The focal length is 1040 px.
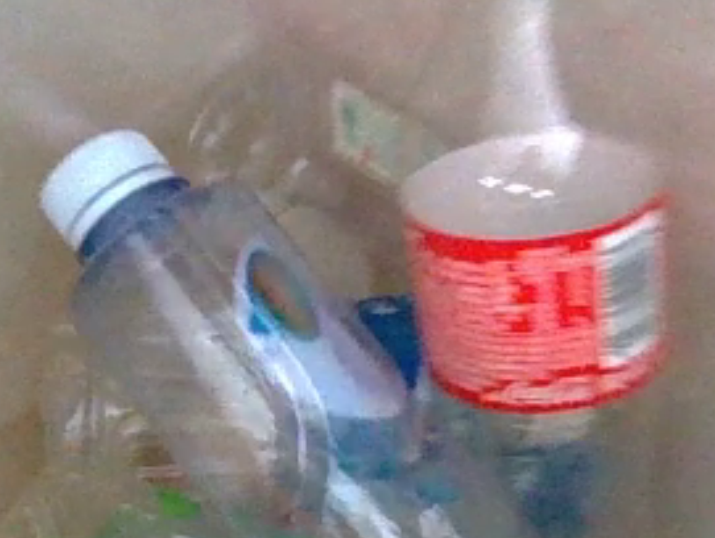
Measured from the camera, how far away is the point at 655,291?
235 mm

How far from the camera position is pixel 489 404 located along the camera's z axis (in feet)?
0.788

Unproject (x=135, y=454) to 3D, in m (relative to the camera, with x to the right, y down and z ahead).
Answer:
(-0.056, 0.047, 0.268)

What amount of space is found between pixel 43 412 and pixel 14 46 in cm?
10.1

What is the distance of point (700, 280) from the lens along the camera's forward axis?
25.5 centimetres

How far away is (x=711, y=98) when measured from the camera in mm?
231

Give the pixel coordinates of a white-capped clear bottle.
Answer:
(291, 410)

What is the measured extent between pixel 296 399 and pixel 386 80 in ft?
0.366

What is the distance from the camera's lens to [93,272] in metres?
0.198

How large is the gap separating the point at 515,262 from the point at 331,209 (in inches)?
3.93

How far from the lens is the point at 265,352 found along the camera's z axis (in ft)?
0.636

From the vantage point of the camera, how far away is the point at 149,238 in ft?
0.638

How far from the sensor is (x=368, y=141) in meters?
0.292

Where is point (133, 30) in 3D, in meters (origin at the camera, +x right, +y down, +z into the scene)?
(-0.055, -0.059, 0.261)
